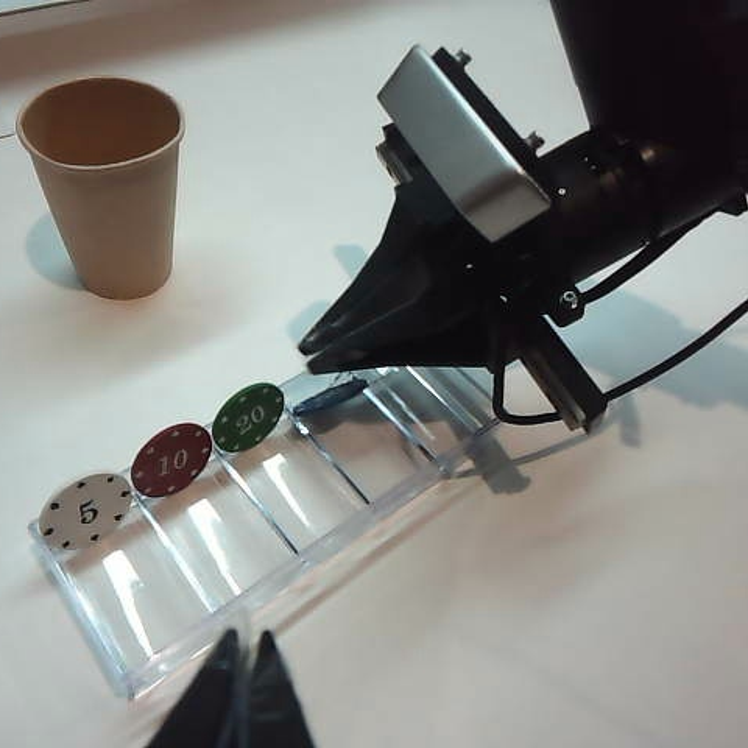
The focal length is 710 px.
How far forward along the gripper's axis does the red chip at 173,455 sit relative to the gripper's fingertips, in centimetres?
Approximately 18.1 centimetres.

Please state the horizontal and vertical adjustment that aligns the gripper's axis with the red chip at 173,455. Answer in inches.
Move the gripper 2.1 inches left and 3.8 inches down.

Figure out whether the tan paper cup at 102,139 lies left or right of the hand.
Hmm, left.

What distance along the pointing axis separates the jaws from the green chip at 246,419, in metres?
Approx. 0.204 metres.

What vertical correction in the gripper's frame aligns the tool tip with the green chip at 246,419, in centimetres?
Shift 9.2 centimetres down.

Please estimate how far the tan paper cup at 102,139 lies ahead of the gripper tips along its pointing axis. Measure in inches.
12.5 inches forward.

